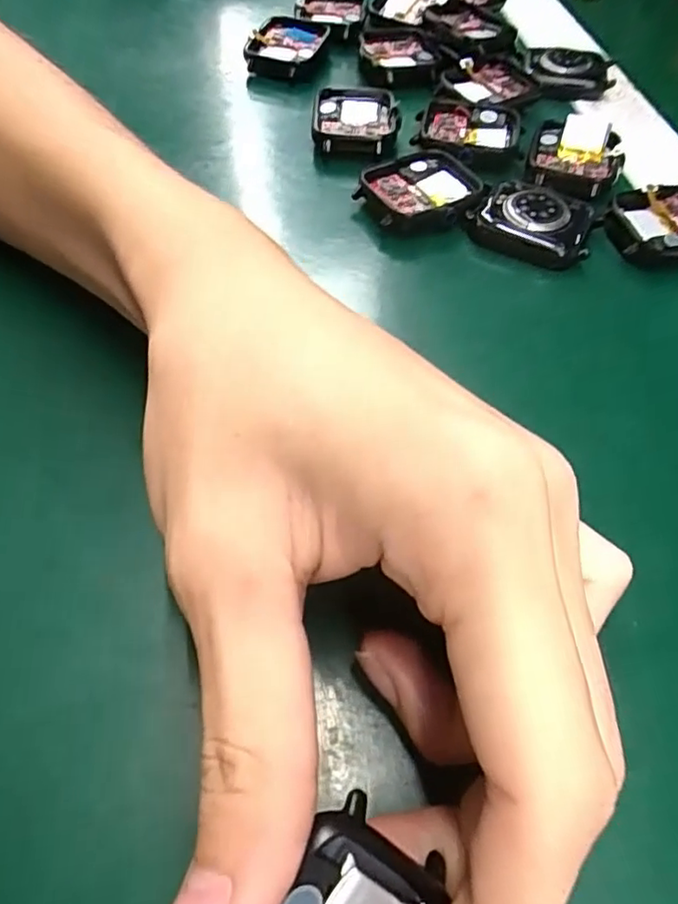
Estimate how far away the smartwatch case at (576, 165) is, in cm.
25.3
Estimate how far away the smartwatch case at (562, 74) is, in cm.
30.0
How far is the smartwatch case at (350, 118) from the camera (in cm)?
26.8
